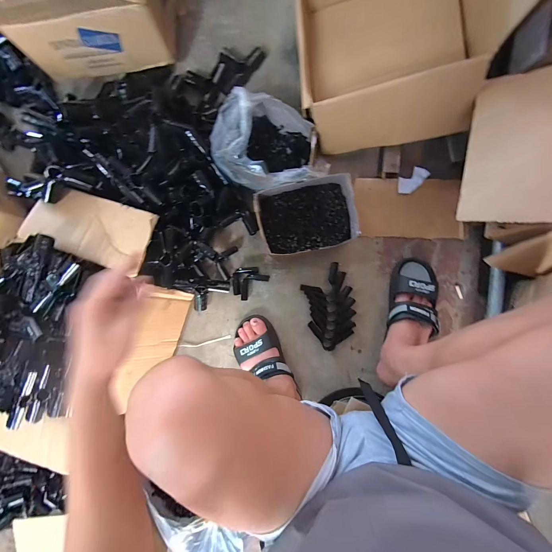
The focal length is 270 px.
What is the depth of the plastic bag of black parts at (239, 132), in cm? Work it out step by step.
Opposite edges: (209, 139), (316, 139)
Actual size: about 24.0 cm
Size in the image = 316 - 209 = 107 px
Depth = focal length * actual size / size in the image = 270 * 24.0 / 107 = 60.6 cm
